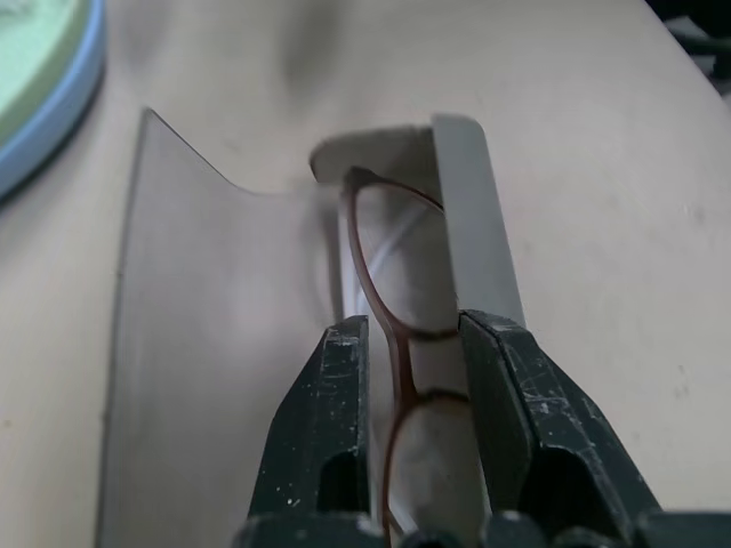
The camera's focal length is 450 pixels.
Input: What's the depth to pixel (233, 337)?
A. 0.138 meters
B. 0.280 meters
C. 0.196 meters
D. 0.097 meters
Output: A.
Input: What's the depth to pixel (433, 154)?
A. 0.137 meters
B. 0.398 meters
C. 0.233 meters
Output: A.
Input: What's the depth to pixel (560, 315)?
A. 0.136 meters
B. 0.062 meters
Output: A.
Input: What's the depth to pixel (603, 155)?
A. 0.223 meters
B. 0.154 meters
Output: B.
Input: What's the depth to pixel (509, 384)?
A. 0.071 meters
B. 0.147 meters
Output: A.
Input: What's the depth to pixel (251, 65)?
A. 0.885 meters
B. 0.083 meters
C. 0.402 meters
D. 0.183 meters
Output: D.
